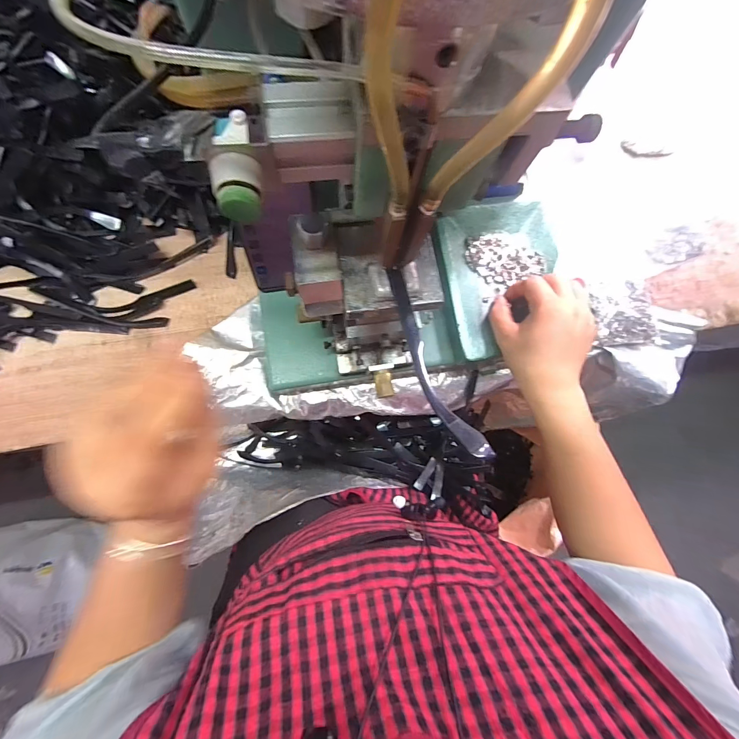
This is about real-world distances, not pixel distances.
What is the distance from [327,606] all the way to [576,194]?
2.553 ft

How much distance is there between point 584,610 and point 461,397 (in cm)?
27.6

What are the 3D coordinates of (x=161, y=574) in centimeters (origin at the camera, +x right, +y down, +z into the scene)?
(-18.2, 18.0, 28.8)

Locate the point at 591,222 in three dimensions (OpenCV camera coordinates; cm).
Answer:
(42.1, -27.8, 62.4)

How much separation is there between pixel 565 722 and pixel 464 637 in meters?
0.059

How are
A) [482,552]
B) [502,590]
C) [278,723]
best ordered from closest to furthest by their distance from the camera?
[278,723], [502,590], [482,552]

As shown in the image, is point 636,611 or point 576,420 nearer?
point 636,611

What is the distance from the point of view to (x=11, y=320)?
41.7 cm

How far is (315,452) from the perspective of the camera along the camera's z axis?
53.5 centimetres

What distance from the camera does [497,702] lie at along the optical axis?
18.5cm

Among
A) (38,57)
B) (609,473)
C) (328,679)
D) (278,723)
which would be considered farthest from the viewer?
(38,57)

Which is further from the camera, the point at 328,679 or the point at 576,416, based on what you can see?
the point at 576,416

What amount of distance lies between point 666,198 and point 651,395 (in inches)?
15.06

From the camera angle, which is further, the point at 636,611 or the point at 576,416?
the point at 576,416

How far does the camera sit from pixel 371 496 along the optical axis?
427 millimetres

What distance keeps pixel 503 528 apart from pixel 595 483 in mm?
402

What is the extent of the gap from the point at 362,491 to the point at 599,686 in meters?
0.276

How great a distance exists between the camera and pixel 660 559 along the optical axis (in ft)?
1.083

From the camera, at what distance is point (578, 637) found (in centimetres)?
21.3

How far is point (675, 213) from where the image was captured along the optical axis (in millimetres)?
609

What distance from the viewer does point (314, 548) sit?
287 mm

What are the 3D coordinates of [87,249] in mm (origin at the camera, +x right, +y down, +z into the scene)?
(-363, -155, 423)

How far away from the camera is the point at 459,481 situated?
520mm
